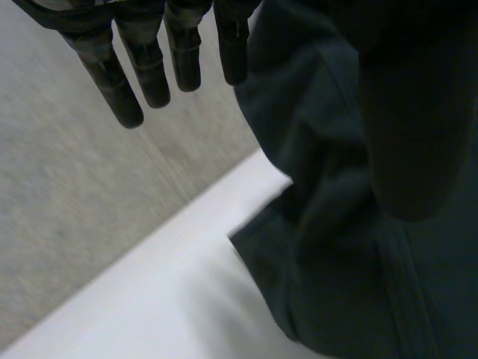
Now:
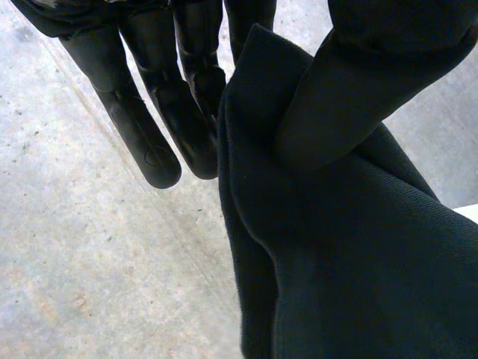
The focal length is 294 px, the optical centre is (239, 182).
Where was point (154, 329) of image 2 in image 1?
[15, 134]
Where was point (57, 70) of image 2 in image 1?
out of view
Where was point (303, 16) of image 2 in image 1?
out of view
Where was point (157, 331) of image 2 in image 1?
[19, 137]
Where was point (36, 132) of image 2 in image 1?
out of view
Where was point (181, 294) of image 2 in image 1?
[57, 93]
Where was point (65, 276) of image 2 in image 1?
out of view
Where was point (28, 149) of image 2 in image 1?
out of view
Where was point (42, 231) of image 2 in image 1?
out of view
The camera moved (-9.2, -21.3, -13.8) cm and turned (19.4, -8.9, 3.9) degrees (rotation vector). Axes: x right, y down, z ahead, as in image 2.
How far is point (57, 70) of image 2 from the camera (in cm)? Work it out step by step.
In image 1: out of view, so can't triangulate
Depth ≈ 72.6 cm
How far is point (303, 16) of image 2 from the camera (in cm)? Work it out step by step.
In image 1: out of view, so can't triangulate
Depth ≈ 101.3 cm
